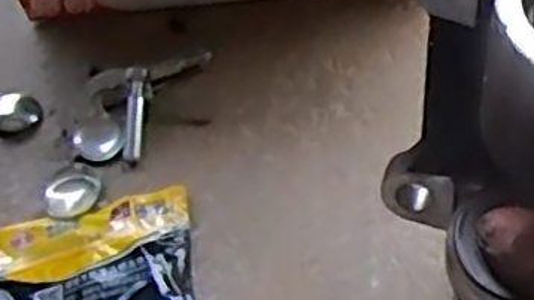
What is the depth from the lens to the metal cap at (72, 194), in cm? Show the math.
Edges: (43, 190), (102, 190)
Physical size across the line of sight ≈ 3.5 cm
Apparent size = 102 - 43 = 59 px
Focal length ≈ 860 px
Distance from the camera = focal length · physical size / apparent size = 860 · 3.5 / 59 = 51.0 cm
